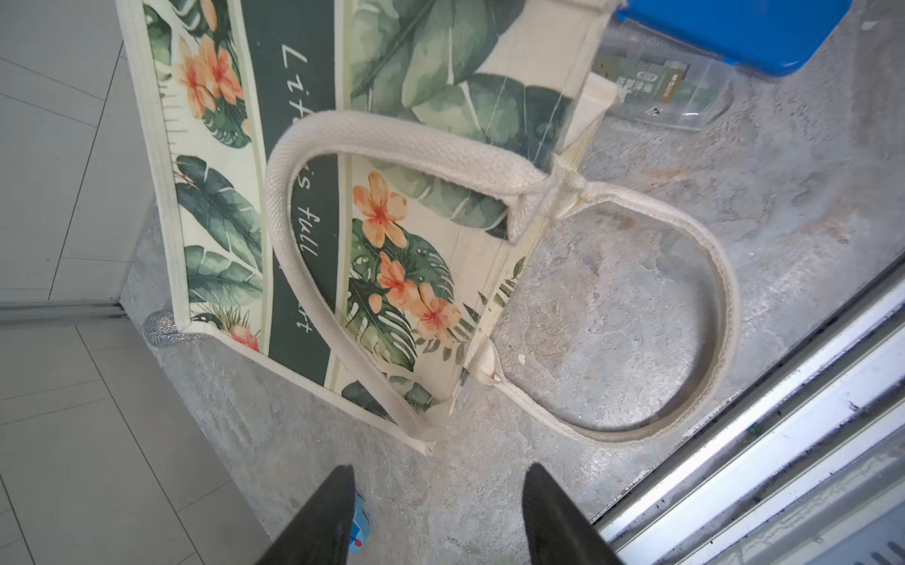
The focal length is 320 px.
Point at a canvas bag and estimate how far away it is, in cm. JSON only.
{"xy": [334, 314], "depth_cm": 21.0}
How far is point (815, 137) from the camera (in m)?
0.212
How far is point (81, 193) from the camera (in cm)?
45.6
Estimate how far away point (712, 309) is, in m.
0.238
